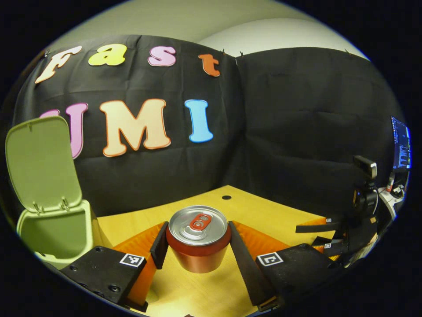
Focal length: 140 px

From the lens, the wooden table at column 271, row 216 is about 522 mm away.
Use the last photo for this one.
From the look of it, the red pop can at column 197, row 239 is 86 mm from the camera.
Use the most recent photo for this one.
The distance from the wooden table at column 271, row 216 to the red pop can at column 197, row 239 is 560 mm.
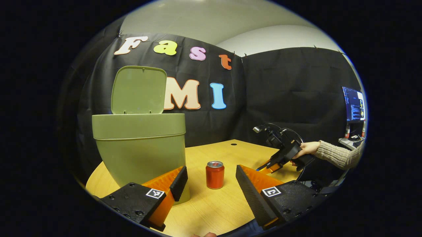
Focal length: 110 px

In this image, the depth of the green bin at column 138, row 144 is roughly 127 mm.
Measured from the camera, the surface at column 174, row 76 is 752 mm away.
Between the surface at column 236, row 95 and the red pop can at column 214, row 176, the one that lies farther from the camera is the surface at column 236, row 95.
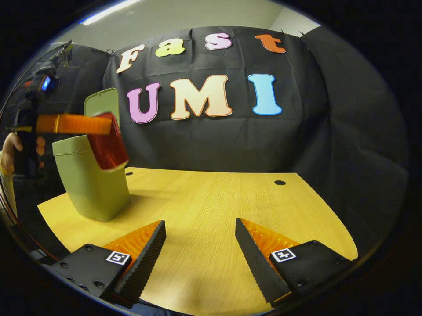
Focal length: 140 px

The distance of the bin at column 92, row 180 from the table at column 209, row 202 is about 364 mm.
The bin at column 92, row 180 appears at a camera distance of 265 mm.
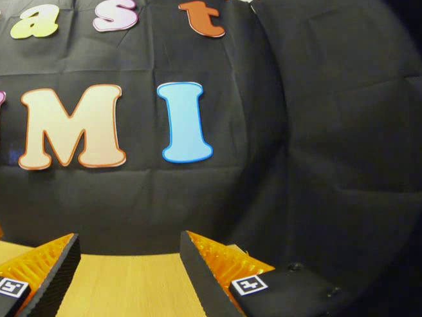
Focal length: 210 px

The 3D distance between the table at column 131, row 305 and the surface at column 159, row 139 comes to 503 mm.
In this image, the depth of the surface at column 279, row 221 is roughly 755 mm.
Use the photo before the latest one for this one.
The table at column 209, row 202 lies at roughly 459 mm from the camera.
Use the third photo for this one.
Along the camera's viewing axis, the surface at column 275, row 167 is 754 mm out.
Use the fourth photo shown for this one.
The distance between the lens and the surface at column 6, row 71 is 418 mm.
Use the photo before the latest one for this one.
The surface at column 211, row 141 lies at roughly 794 mm from the camera.
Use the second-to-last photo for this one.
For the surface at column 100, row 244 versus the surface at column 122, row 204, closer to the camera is the surface at column 100, row 244.
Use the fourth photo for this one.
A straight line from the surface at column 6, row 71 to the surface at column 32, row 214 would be 597 mm long.
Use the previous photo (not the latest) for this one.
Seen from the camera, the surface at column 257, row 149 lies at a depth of 755 mm.
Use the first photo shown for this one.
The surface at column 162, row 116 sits 655 mm from the camera.
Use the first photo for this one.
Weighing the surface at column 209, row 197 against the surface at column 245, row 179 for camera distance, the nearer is the surface at column 209, row 197.
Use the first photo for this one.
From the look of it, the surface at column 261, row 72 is 838 mm from the camera.
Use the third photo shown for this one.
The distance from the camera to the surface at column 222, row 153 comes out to 795 mm.
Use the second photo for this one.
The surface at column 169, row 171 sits 162 mm from the camera.
